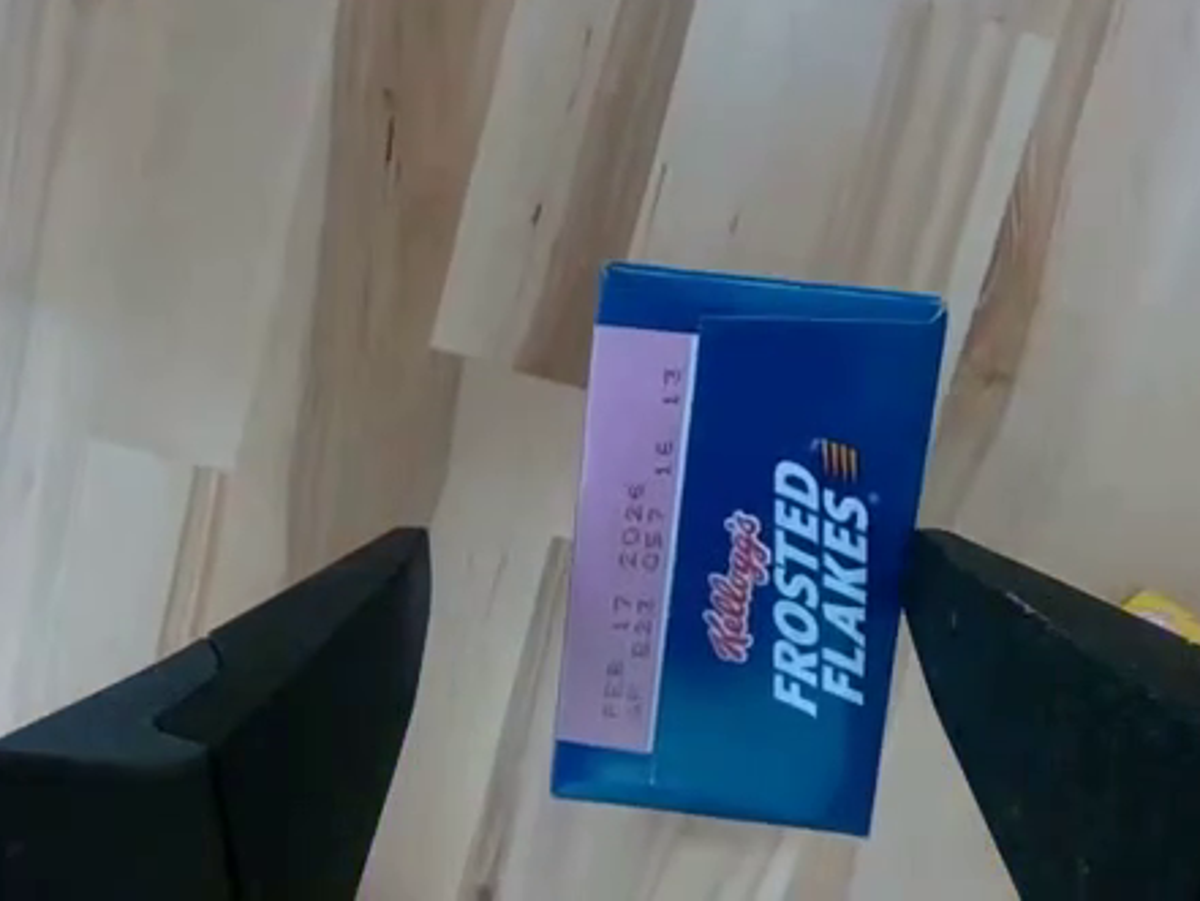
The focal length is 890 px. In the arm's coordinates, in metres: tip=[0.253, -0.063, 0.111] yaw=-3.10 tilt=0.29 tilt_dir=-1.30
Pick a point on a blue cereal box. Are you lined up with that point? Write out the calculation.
Blue cereal box: at (757, 575)
Where the gripper would land: (680, 572)
Error right in the image ≈ 0.009 m
Error up in the image ≈ 0.001 m
Image right, in the arm's axes = (cos(yaw), sin(yaw)) = (cos(-3.10), sin(-3.10)) = (-0.999, -0.042)
Image up, in the arm's axes = (-sin(yaw), cos(yaw)) = (0.042, -0.999)
Move = error right × image right + error up × image up = 0.009 × (-0.999, -0.042) + 0.001 × (0.042, -0.999) = (-0.009, -0.001) m
Target = tip + move = (0.253, -0.063) + (-0.009, -0.001) = (0.244, -0.064) m
Distance to move = √((-0.009)² + (-0.001)²) = 0.009 m
Lined up (within 0.02 m)? 0.009 < 0.02, so yes
